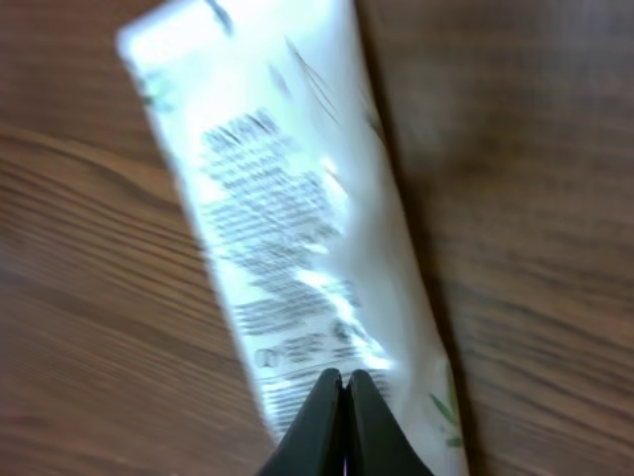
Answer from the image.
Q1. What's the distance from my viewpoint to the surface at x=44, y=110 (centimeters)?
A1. 17.1 centimeters.

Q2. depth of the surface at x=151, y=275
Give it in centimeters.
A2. 18.1 centimeters.

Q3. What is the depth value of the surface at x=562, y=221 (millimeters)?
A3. 120 millimeters.

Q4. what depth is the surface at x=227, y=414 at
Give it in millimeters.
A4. 195 millimeters.

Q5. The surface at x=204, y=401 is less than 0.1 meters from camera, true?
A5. No.

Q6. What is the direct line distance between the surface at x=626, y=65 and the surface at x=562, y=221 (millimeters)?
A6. 43 millimeters.

